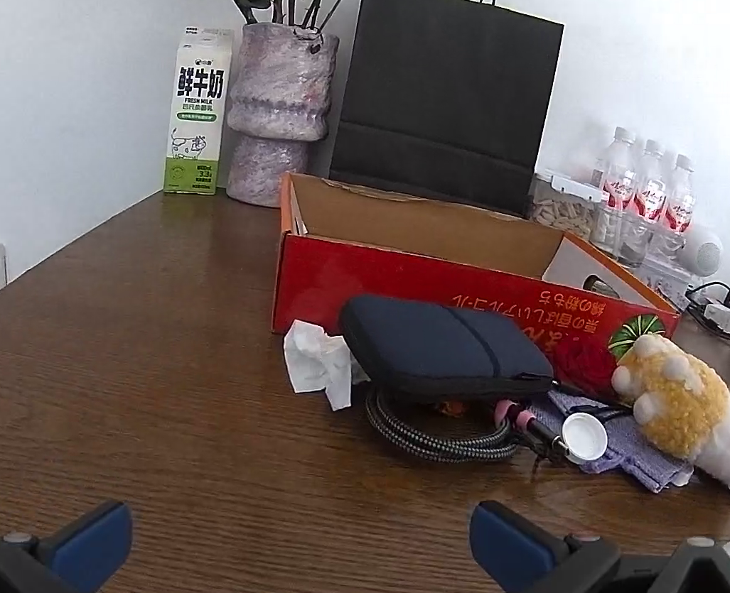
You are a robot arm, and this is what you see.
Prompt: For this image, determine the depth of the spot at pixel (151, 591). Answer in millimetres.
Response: I'd say 156 millimetres.

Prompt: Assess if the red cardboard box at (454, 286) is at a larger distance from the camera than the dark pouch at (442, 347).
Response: Yes.

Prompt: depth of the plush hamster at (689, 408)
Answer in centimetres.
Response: The depth is 26.6 centimetres.

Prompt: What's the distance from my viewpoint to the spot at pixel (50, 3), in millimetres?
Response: About 666 millimetres from the camera.

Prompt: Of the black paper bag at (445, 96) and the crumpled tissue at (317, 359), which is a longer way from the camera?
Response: The black paper bag lies farther out.

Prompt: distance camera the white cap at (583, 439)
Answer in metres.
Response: It's 0.282 metres away.

